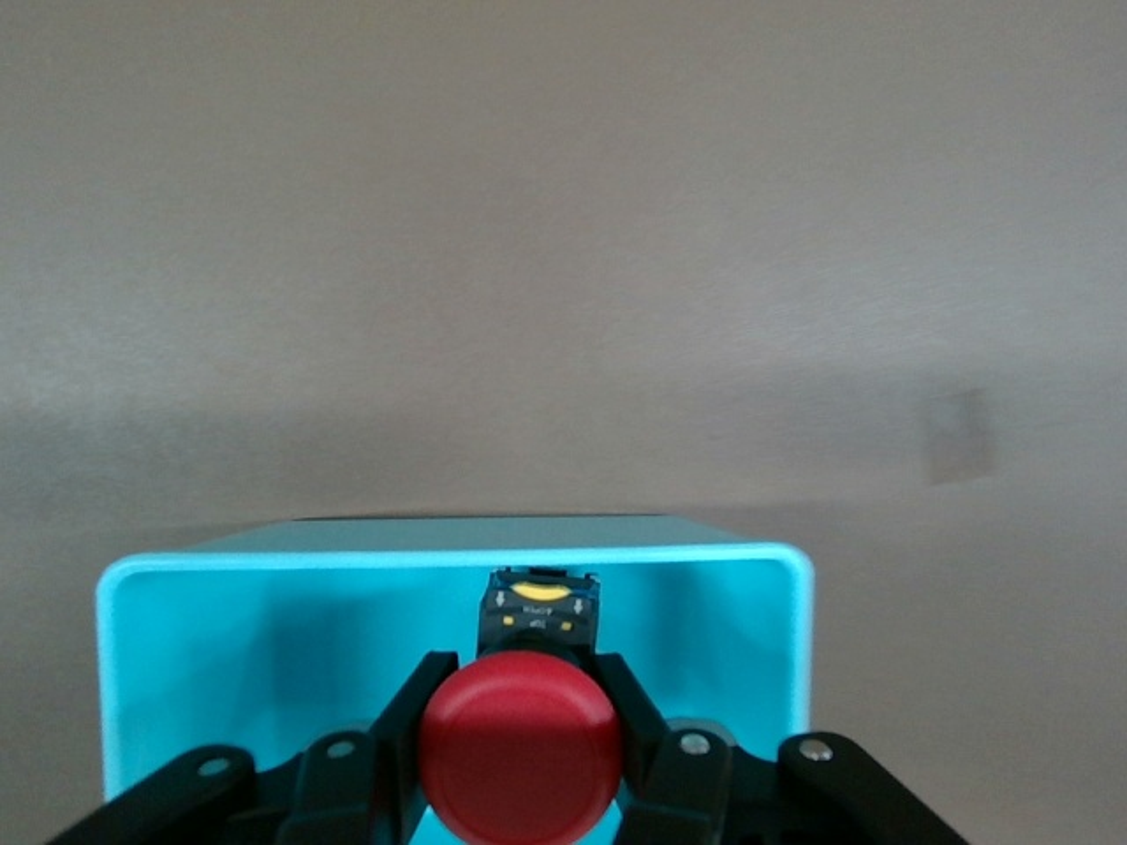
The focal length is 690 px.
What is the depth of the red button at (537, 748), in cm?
12.2
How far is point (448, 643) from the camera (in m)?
0.205
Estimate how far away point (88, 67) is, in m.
0.186
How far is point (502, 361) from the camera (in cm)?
20.2
